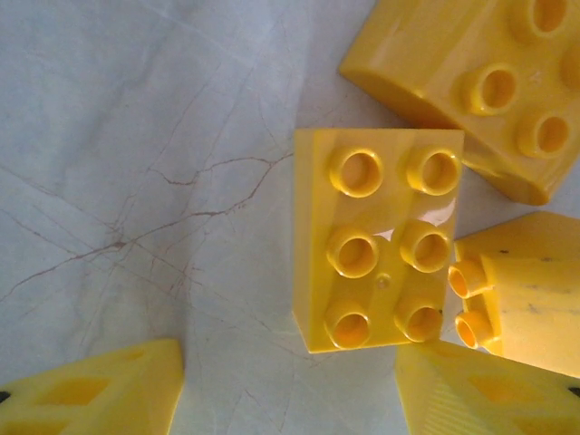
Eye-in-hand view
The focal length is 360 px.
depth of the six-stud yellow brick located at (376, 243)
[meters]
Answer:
About 0.069 meters.
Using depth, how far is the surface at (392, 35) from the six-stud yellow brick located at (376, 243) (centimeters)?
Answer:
roughly 4.1 centimeters
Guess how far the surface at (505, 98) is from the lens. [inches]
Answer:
Roughly 2.7 inches from the viewpoint.
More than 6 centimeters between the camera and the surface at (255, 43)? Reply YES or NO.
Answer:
YES
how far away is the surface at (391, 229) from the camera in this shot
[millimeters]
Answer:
I'd say 71 millimeters.
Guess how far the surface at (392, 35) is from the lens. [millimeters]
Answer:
The camera is 69 millimeters from the surface at (392, 35).
